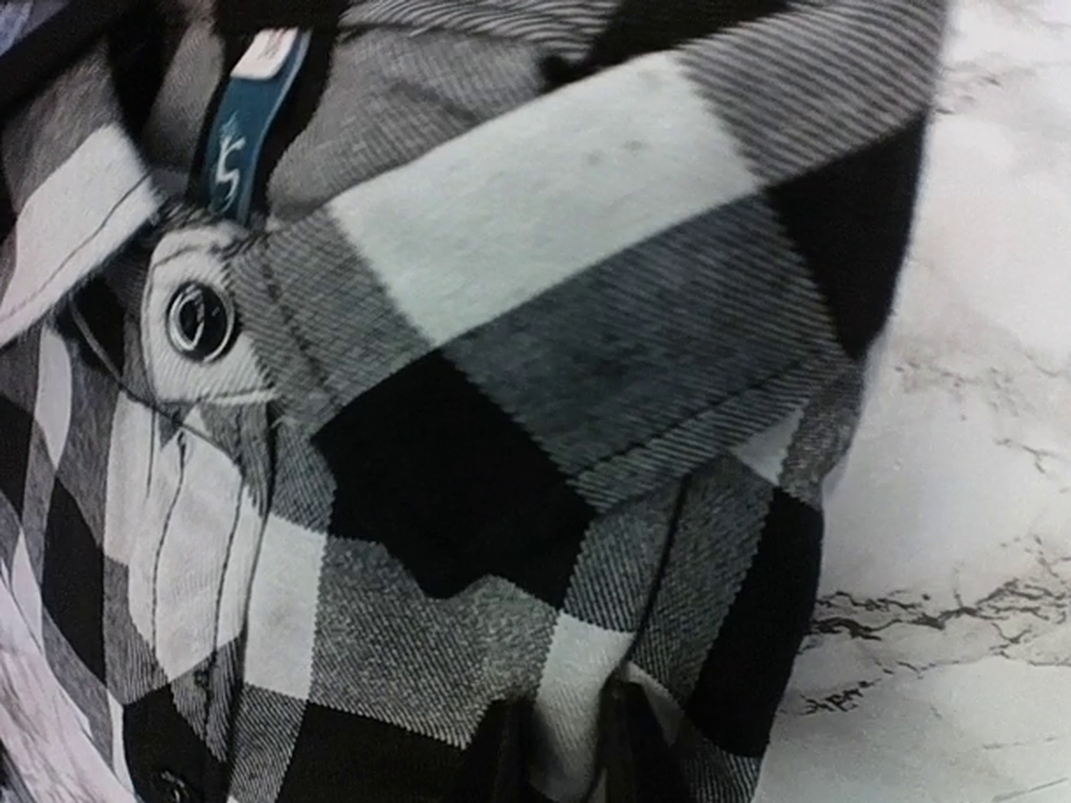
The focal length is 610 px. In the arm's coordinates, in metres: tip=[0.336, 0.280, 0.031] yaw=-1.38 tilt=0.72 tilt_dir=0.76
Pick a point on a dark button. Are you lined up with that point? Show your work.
Dark button: pixel (201, 317)
Going straight down, the gripper lands at: (547, 723)
Error right in the picture ≈ -0.033 m
Error up in the picture ≈ 0.063 m
Picture right, in the arm's axes = (cos(yaw), sin(yaw)) = (cos(-1.38), sin(-1.38)) = (0.190, -0.982)
Picture up, in the arm's axes = (-sin(yaw), cos(yaw)) = (0.982, 0.190)
Move = error right * picture right + error up * picture up = -0.033 * (0.190, -0.982) + 0.063 * (0.982, 0.190) = (0.056, 0.044) m
New position = tip + move = (0.336, 0.280) + (0.056, 0.044) = (0.392, 0.324) m
Distance to move = sqrt(0.056^2 + 0.044^2) = 0.071 m
Lined up (within 0.02 m)? 0.071 >= 0.02, so no
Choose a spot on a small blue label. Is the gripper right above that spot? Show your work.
Small blue label: pixel (248, 109)
Going straight down, the gripper lands at: (547, 723)
Error right in the picture ≈ -0.027 m
Error up in the picture ≈ 0.095 m
Picture right, in the arm's axes = (cos(yaw), sin(yaw)) = (cos(-1.38), sin(-1.38)) = (0.190, -0.982)
Picture up, in the arm's axes = (-sin(yaw), cos(yaw)) = (0.982, 0.190)
Move = error right * picture right + error up * picture up = -0.027 * (0.190, -0.982) + 0.095 * (0.982, 0.190) = (0.088, 0.045) m
New position = tip + move = (0.336, 0.280) + (0.088, 0.045) = (0.424, 0.325) m
Distance to move = sqrt(0.088^2 + 0.045^2) = 0.099 m
Lined up (within 0.02 m)? 0.099 >= 0.02, so no
